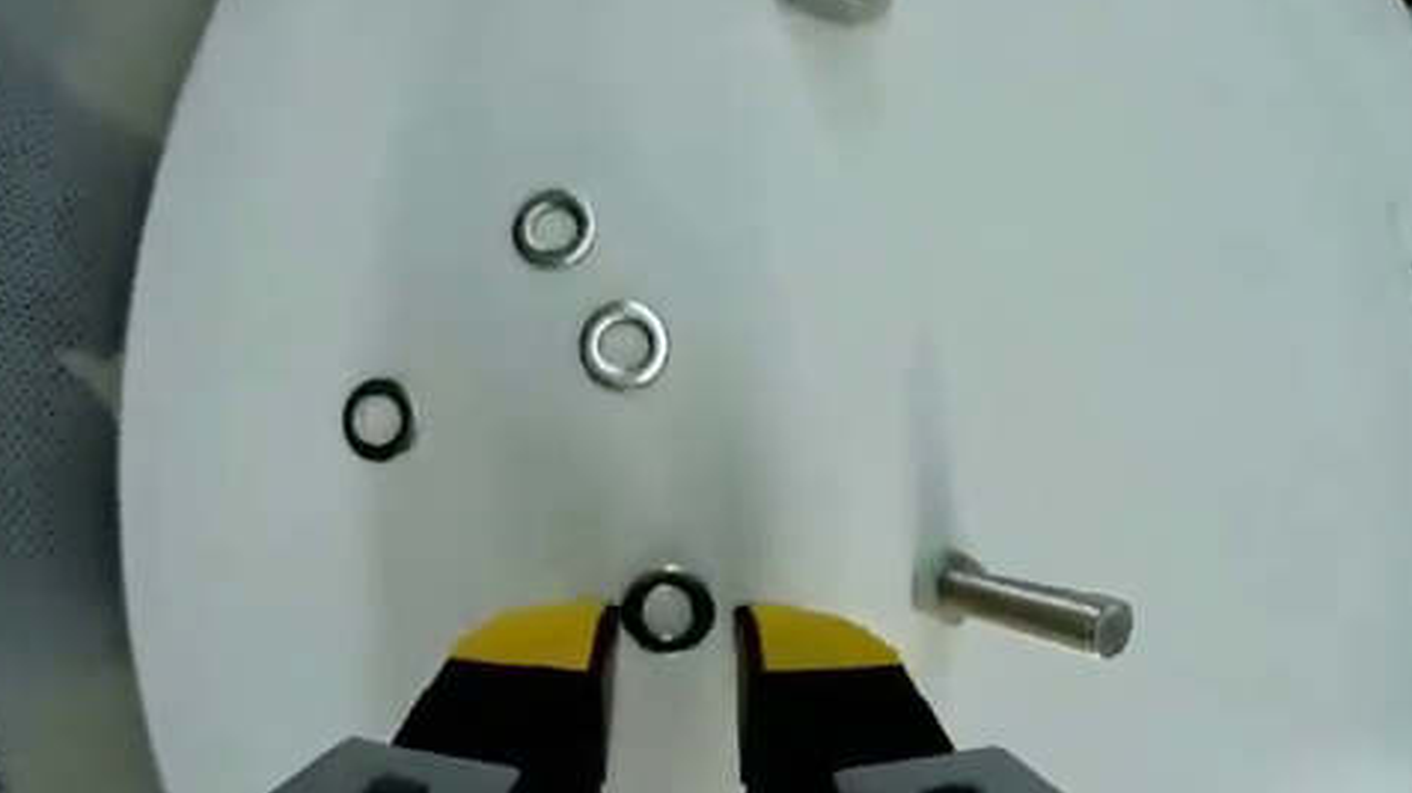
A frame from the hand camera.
Question: is the washer @ (628, 313) thinner than 4 cm across
Answer: Yes.

